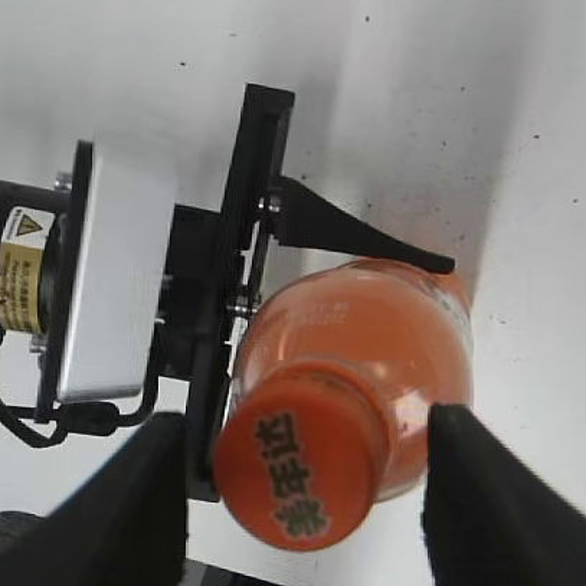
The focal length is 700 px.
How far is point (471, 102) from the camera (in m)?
0.331
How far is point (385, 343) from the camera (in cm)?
14.7
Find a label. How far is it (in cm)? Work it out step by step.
Location: (28, 228)
Opposite edges: (15, 329), (28, 209)
Size in pixels = sqrt((28 - 15)^2 + (329 - 209)^2) = 121 px
Physical size: about 4.3 cm
Distance from the camera = focal length * physical size / size in pixels = 700 * 4.3 / 121 = 24.9 cm
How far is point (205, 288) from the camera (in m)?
0.235
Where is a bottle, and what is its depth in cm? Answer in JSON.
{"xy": [347, 357], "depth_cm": 13.6}
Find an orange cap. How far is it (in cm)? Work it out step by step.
Location: (303, 445)
Opposite edges: (255, 533), (355, 378)
Size in pixels = sqrt((355 - 255)^2 + (533 - 378)^2) = 184 px
Physical size: about 3.1 cm
Distance from the camera = focal length * physical size / size in pixels = 700 * 3.1 / 184 = 11.8 cm
